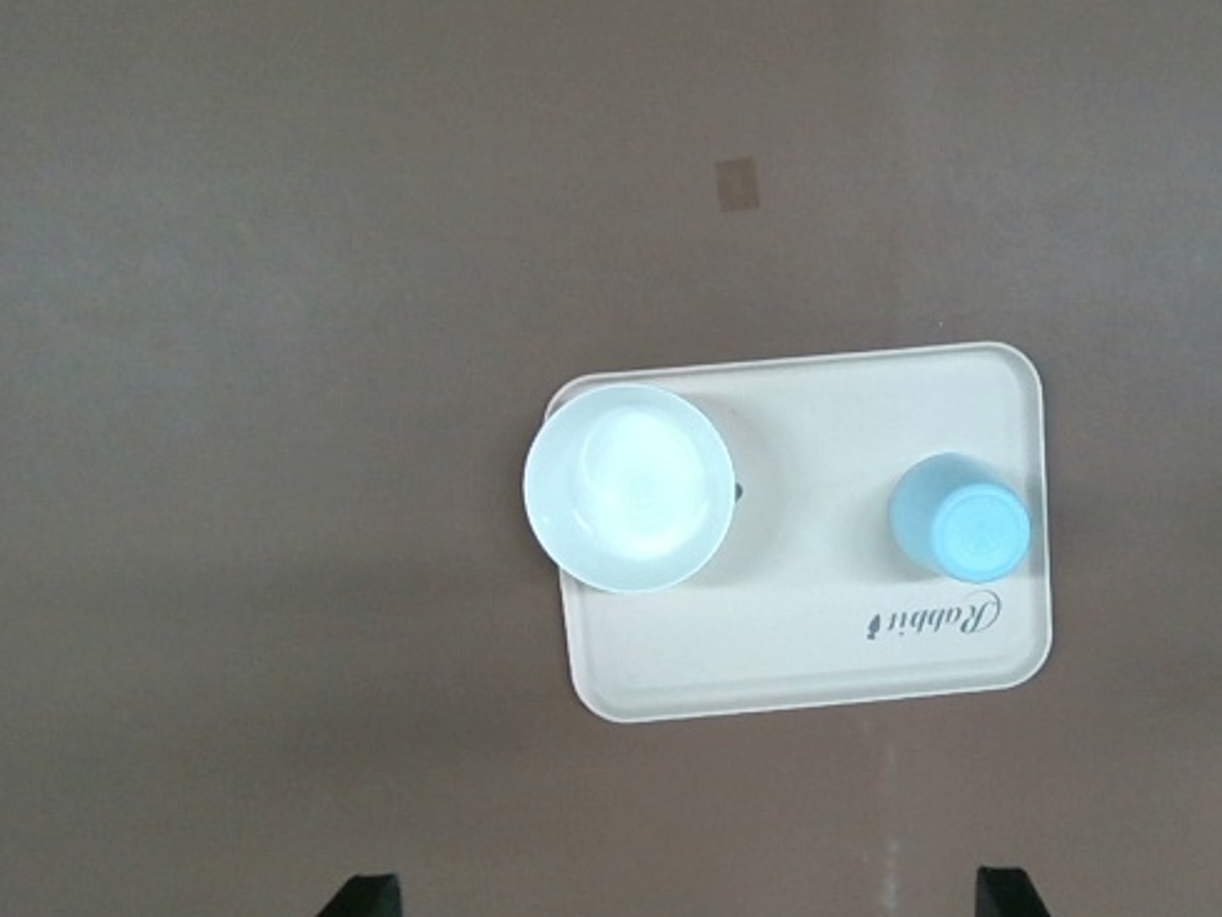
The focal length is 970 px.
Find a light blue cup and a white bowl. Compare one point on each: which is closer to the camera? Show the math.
Light blue cup: pixel (960, 523), depth ≈ 52.4 cm
White bowl: pixel (628, 468), depth ≈ 58.1 cm
Depths: 52.4 < 58.1
Closer: light blue cup
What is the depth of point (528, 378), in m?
0.591
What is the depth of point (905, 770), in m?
0.635
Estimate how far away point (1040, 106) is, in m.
0.577
